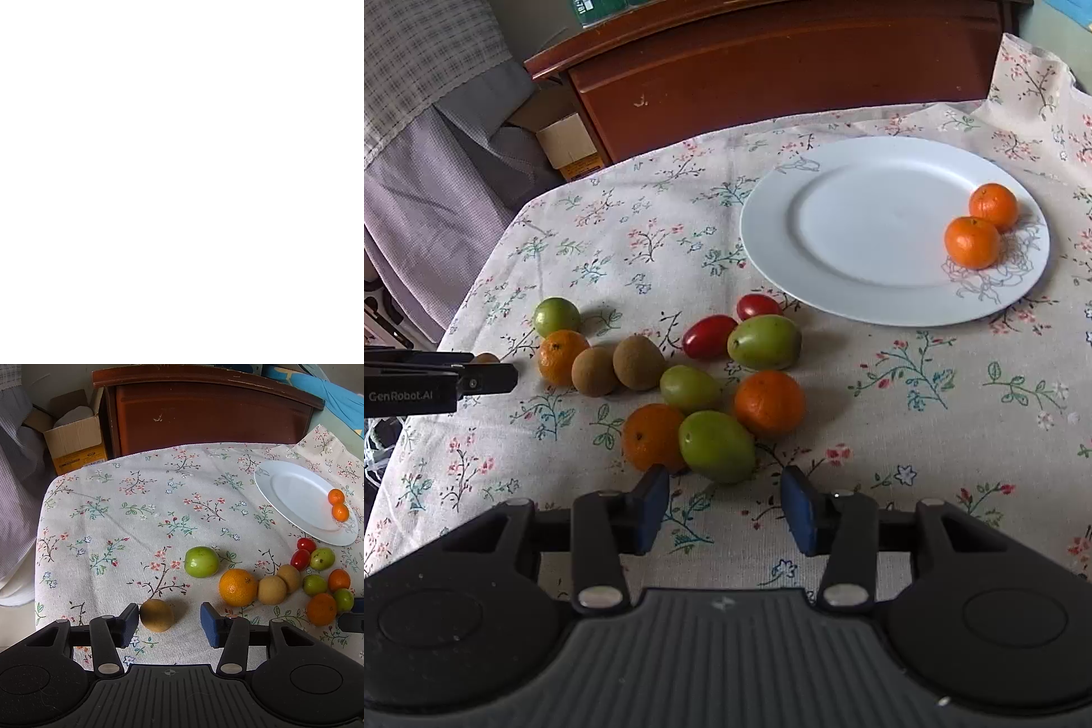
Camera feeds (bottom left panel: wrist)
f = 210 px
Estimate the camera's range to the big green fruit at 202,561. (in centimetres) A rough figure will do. 18 cm.
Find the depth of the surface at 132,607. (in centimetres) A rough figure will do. 13 cm.
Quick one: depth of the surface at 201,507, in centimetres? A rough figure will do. 27 cm.
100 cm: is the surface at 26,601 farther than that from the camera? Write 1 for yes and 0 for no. 0
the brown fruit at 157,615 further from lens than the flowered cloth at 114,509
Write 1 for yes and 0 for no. 0
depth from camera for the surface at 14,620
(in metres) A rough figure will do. 0.43 m.
